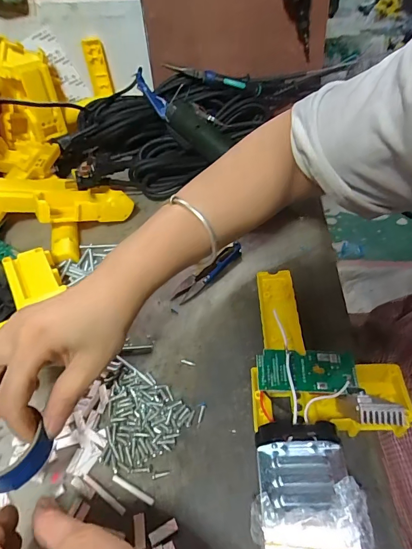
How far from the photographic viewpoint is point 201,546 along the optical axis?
24.4 cm

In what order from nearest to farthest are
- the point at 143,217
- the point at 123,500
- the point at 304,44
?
the point at 123,500 < the point at 143,217 < the point at 304,44

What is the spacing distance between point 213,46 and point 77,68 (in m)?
0.249

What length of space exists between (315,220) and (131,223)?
0.241 metres

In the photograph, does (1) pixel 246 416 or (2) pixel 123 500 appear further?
(1) pixel 246 416

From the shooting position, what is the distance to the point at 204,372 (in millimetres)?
331

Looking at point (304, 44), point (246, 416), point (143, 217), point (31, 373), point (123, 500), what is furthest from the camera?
point (304, 44)

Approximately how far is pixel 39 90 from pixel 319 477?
2.028ft

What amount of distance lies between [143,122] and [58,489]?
48.9 centimetres

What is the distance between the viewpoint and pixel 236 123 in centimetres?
57.7

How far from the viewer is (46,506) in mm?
221

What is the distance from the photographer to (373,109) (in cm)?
26.9

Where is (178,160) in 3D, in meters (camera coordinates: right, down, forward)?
(-0.039, -0.164, 0.524)

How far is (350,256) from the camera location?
1554mm

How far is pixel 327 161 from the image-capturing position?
1.009 ft

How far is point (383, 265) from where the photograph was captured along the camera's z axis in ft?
4.751

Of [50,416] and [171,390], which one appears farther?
[171,390]

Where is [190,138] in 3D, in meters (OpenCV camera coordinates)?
(-0.021, -0.192, 0.514)

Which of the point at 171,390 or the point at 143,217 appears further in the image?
the point at 143,217

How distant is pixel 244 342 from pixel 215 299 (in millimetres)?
61

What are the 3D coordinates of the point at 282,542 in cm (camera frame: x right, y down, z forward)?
(4.6, 16.2, 22.0)

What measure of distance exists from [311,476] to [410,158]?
23.7cm

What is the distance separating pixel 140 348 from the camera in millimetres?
353
